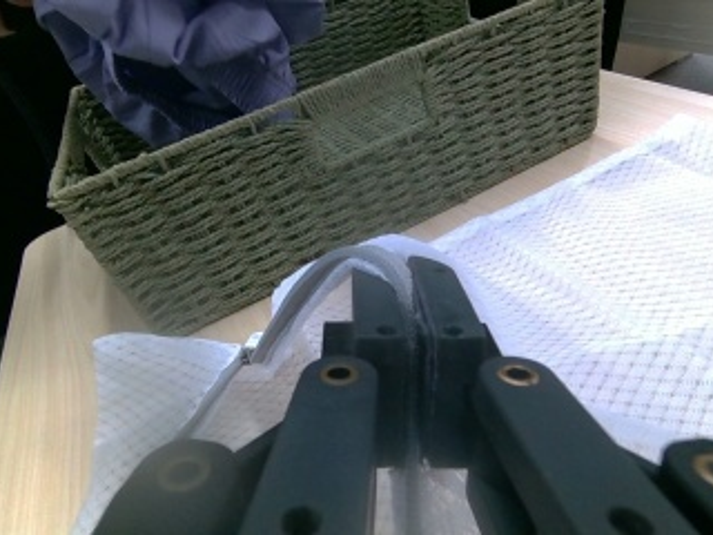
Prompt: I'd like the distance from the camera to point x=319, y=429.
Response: Somewhere near 6 centimetres.

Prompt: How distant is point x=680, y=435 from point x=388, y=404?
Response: Best guess: 18 centimetres.

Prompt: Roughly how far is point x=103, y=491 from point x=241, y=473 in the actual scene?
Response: The distance is about 25 centimetres.

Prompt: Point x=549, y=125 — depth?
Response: I'd estimate 37 centimetres.

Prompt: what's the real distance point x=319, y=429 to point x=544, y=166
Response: Just about 37 centimetres.

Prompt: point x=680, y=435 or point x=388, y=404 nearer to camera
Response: Looks like point x=388, y=404.

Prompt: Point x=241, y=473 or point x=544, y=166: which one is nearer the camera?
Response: Point x=241, y=473, it seems.

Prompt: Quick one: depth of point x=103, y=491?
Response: 25 centimetres.

